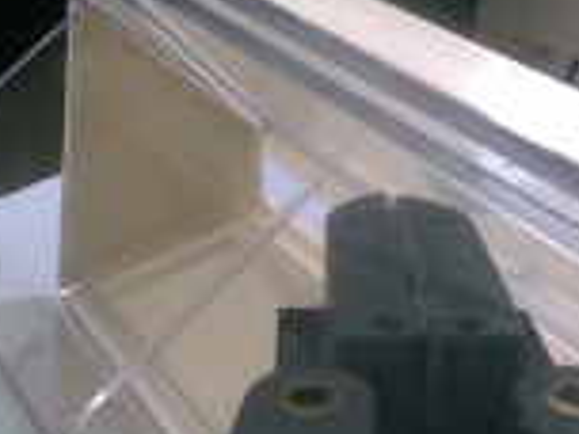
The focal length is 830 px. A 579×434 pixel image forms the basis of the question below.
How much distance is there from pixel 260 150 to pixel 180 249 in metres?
0.06

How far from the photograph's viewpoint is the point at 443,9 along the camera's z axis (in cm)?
147.7

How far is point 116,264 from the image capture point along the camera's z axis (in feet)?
1.14

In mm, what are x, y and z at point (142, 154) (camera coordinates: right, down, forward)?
(-57, -24, 325)

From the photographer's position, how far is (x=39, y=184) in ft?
1.00

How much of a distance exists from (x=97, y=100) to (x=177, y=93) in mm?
32

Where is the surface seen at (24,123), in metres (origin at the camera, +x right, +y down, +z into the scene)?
(-0.091, -0.032, 0.288)

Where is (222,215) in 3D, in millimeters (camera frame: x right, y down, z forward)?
(-29, -1, 361)

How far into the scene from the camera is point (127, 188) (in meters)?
0.33

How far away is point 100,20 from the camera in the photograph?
281 mm

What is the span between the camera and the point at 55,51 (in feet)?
0.93

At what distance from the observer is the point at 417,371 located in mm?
81

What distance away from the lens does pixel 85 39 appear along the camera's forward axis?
11.26 inches

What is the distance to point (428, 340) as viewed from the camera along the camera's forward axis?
0.08 m
